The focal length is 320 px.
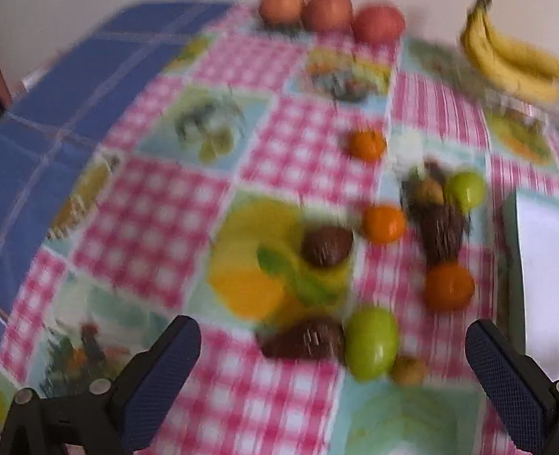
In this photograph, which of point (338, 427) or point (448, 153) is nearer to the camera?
point (338, 427)

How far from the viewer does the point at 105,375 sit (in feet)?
0.646

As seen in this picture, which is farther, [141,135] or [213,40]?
[213,40]

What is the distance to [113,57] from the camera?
395 millimetres

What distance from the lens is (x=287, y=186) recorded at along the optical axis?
276 millimetres

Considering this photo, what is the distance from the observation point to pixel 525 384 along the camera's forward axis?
0.058 meters

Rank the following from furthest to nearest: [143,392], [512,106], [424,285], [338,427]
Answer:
1. [512,106]
2. [424,285]
3. [338,427]
4. [143,392]

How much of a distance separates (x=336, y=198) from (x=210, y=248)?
0.113 metres

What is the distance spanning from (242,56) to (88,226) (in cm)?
27.5

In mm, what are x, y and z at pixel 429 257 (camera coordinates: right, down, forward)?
(120, 24, 235)

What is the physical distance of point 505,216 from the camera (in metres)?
0.246

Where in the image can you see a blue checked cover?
(65, 108)

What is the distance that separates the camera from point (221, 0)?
48.0 cm

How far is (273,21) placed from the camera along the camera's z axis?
1.342ft

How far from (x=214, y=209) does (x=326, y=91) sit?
0.613 feet

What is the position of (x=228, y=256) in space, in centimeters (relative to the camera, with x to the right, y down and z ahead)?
(-4.0, 2.2, 24.5)

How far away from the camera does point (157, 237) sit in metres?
0.252

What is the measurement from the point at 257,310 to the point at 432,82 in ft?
1.181
